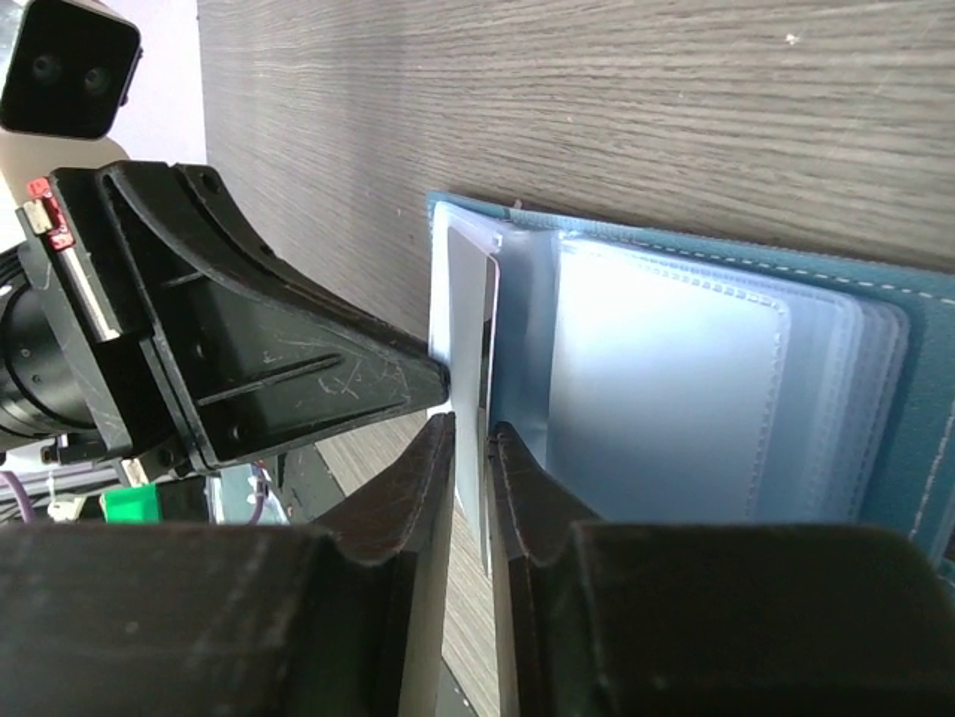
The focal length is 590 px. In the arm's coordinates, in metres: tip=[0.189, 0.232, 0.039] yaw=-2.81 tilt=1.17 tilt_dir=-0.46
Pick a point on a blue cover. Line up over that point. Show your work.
Blue cover: at (910, 499)
Where the gripper would land: (551, 415)
Gap right in the picture ≈ 0.089 m
Gap up in the picture ≈ 0.007 m (measured parallel to the ground, though from here the point appears below the landing spot)
Picture right, in the arm's axes = (cos(yaw), sin(yaw)) = (cos(-2.81), sin(-2.81)) = (-0.946, -0.326)
Picture up, in the arm's axes = (-sin(yaw), cos(yaw)) = (0.326, -0.946)
Move = gap right × picture right + gap up × picture up = 0.089 × (-0.946, -0.326) + 0.007 × (0.326, -0.946) = (-0.082, -0.036) m
New position = tip + move = (0.189, 0.232) + (-0.082, -0.036) = (0.107, 0.196) m
Length of the move = √((-0.082)² + (-0.036)²) = 0.090 m
Lined up to begin with (within 0.02 m)? 0.090 ≥ 0.02, so no
